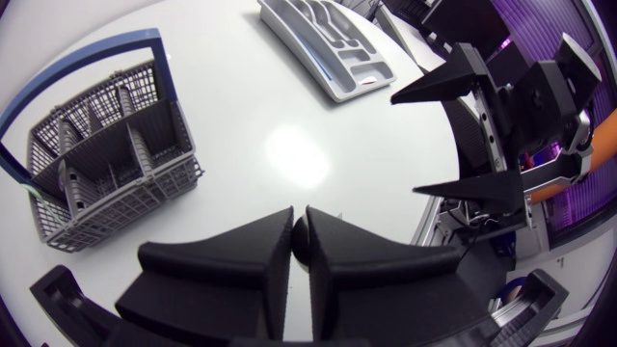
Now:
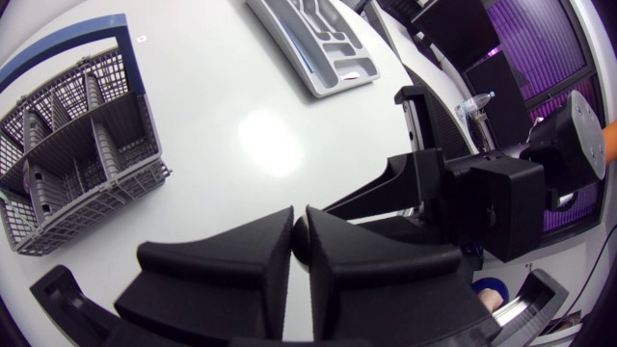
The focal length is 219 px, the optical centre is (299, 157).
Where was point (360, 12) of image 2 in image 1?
[371, 19]
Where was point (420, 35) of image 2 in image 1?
[433, 35]
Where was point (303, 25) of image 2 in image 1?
[317, 36]
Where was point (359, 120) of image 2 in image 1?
[379, 121]
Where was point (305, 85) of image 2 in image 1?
[324, 91]
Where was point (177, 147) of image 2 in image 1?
[208, 154]
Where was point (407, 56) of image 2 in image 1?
[422, 57]
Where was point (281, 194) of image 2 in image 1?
[308, 196]
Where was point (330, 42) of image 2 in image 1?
[344, 50]
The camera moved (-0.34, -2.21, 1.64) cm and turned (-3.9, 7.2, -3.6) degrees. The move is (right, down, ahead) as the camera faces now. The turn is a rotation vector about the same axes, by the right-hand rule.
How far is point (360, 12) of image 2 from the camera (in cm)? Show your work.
Same point in image 1: (371, 19)
Lens distortion: too large to triangulate
Estimated depth ≈ 115.6 cm
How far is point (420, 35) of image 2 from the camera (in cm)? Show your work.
Same point in image 1: (433, 35)
Lens distortion: too large to triangulate
Estimated depth ≈ 119.9 cm
